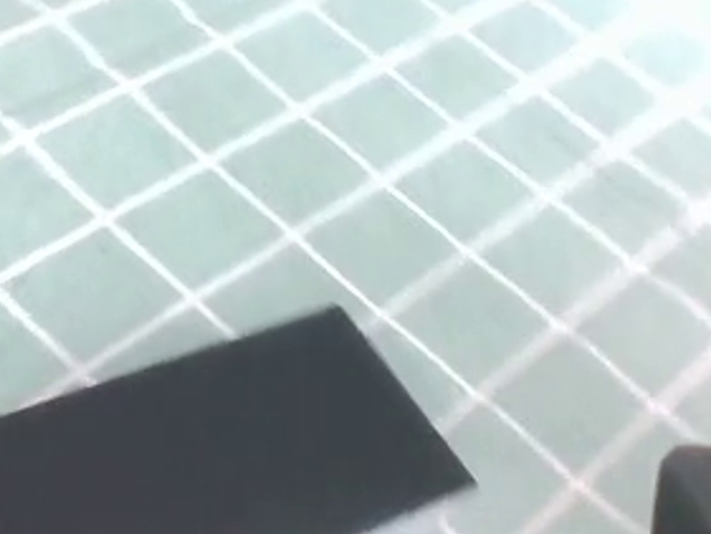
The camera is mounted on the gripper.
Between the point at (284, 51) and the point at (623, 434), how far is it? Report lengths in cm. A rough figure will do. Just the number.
18

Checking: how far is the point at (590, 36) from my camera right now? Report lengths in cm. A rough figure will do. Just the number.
62

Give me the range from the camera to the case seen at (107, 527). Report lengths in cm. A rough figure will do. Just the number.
35

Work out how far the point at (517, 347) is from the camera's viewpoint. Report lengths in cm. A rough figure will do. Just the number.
49

